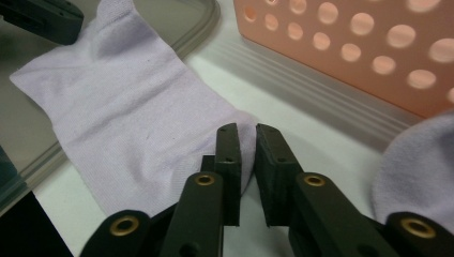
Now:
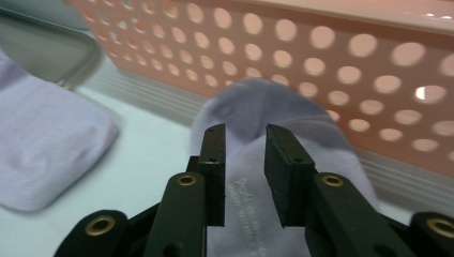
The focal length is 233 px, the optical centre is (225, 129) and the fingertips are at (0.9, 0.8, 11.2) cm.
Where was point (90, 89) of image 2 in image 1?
[207, 60]
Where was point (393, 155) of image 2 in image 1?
out of view
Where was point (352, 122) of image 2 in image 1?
out of view
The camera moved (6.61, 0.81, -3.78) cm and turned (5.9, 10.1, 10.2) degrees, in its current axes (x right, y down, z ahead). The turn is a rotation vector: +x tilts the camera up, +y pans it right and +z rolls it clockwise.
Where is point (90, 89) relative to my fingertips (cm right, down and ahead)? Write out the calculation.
In image 1: (207, 60)
Lens distortion: small
Without the rotation = (207, 60) rotated by (-5.9, -10.1, -10.2) degrees = (156, 91)
Parallax in x = 156 - 90 = 66 px
Pixels from centre = 156 - 225 = -69 px
Depth = (focal length × move right - pixels from centre × move ahead) / parallax = (233 × 6.61 - (-69) × (-3.78)) / 66 = (1540.13 - 260.82) / 66 = 1279.31 / 66 = 19.4 cm
Right of the camera ≈ -11.4 cm
Down from the camera ≈ -3.3 cm
From the fingertips = (right, down, depth) - fingertips = (-11.4, -3.3, 19.4) - (0.9, 0.8, 11.2) = (-12.3, -4.1, 8.2) cm
Would closing now pinch that exact spot? no
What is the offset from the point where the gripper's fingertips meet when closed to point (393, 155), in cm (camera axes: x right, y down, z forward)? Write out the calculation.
In image 1: out of view, so can't triangulate
Depth ≈ 12.8 cm
Right of the camera = (x - centre x) × depth / focal length = (393 - 225) × 12.8 / 233 = 9.2 cm
Down from the camera = (y - centre y) × depth / focal length = (155 - 129) × 12.8 / 233 = 1.4 cm
From the fingertips = (right, down, depth) - fingertips = (9.2, 1.4, 12.8) - (0.9, 0.8, 11.2) = (8.3, 0.6, 1.6) cm
Would closing now pinch that exact spot? no
